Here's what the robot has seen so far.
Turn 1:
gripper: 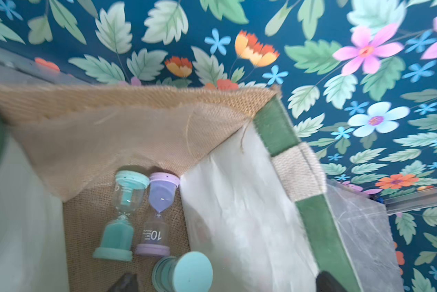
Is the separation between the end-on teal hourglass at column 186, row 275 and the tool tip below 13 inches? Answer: yes
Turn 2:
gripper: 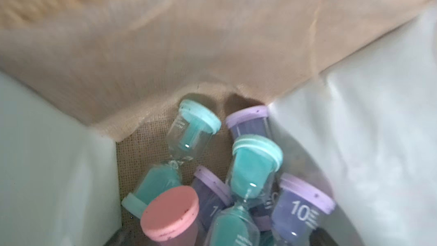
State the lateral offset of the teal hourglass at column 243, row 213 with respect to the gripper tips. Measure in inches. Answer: To be in line with the teal hourglass at column 243, row 213, the fingertips should slide 0.5 inches to the right.
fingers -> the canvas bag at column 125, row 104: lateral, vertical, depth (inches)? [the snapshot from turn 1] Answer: The end effector reaches the canvas bag at column 125, row 104 with its fingertips after moving 2.5 inches to the left, 1.9 inches up and 2.9 inches forward.
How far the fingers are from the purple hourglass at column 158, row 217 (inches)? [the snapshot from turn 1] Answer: Distance from the claw tips to the purple hourglass at column 158, row 217 is estimated at 9.3 inches.
